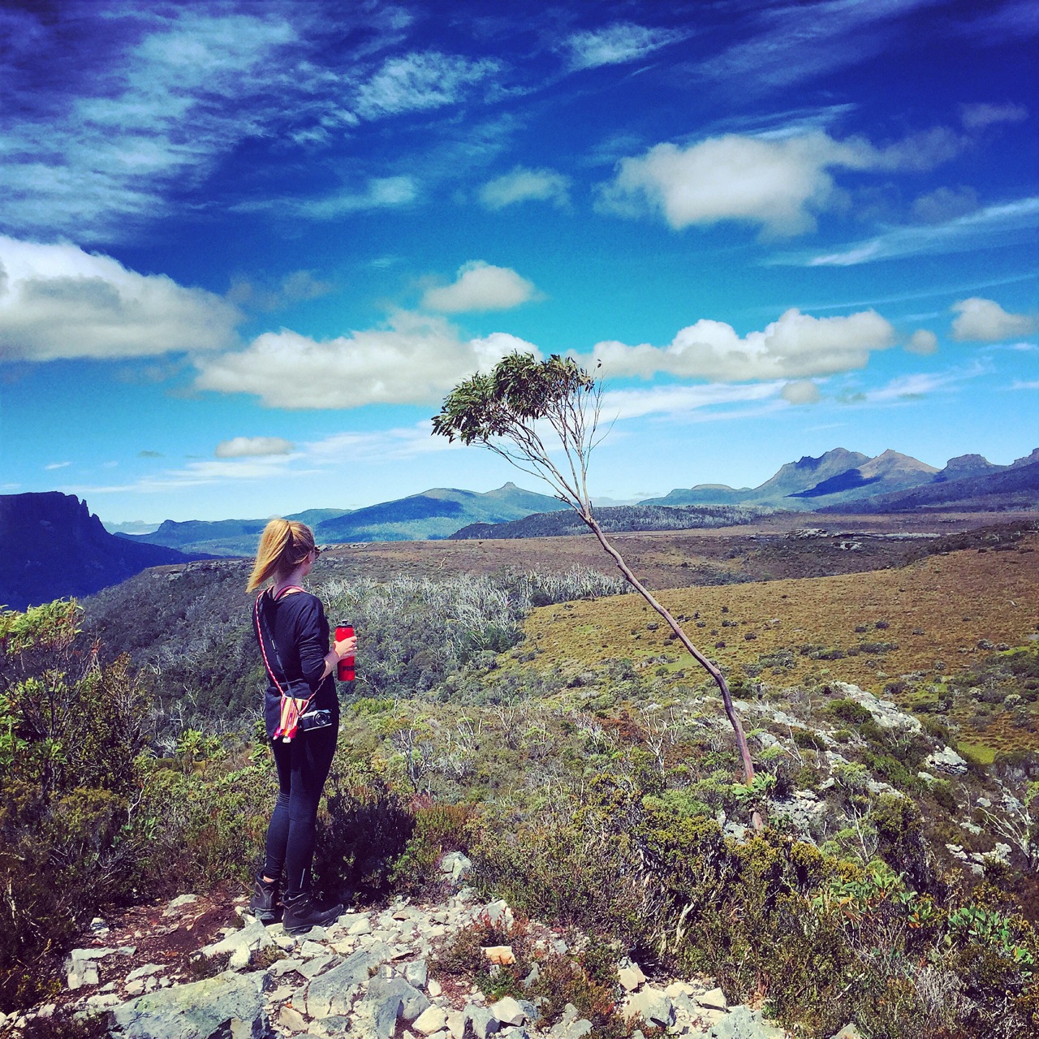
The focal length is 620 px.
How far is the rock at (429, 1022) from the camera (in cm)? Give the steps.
Edge pixels: (419, 1033), (443, 1009)
Real size ~ 15.9 cm
Size in pixels = sqrt((443 - 419)**2 + (1033 - 1009)**2) = 34 px
Depth = focal length * real size / size in pixels = 620 * 15.9 / 34 = 289.9 cm
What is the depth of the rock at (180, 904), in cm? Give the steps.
Edge pixels: (162, 915), (194, 894)
Real size ~ 24.5 cm
Size in pixels = sqrt((194 - 162)**2 + (915 - 894)**2) = 38 px
Depth = focal length * real size / size in pixels = 620 * 24.5 / 38 = 399.7 cm
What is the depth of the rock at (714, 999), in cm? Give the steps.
Edge pixels: (696, 1000), (727, 1000)
Real size ~ 16.6 cm
Size in pixels = 727 - 696 = 31 px
Depth = focal length * real size / size in pixels = 620 * 16.6 / 31 = 332.0 cm
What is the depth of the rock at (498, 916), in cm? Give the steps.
Edge pixels: (481, 915), (513, 915)
Real size ~ 19.6 cm
Size in pixels = 513 - 481 = 32 px
Depth = focal length * real size / size in pixels = 620 * 19.6 / 32 = 379.8 cm
